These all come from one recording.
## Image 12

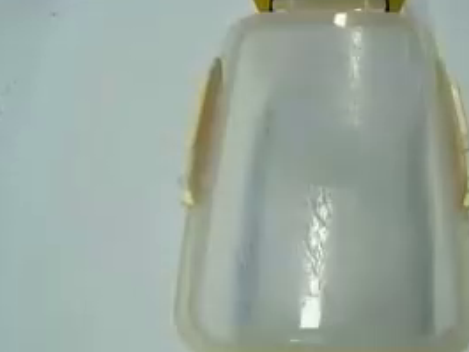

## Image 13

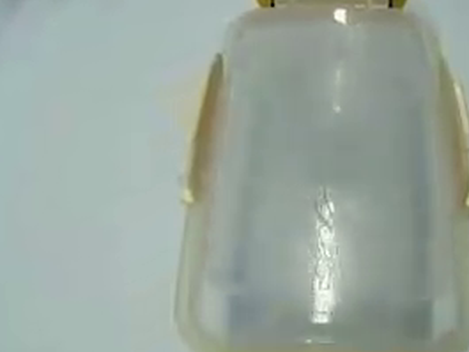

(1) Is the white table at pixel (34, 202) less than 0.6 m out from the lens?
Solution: yes
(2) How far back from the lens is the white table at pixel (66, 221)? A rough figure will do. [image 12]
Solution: It's roughly 0.28 m from the lens.
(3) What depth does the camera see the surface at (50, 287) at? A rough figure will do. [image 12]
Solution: It's about 0.26 m away.
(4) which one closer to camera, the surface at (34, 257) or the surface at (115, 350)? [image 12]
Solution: the surface at (115, 350)
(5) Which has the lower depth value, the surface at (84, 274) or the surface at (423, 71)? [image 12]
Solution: The surface at (423, 71) is closer.
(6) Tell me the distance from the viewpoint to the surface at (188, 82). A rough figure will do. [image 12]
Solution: The camera is 0.31 m from the surface at (188, 82).
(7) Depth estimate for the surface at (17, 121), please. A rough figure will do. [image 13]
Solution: The surface at (17, 121) sits about 0.33 m away.
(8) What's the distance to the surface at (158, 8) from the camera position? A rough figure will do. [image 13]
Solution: Around 0.34 m.
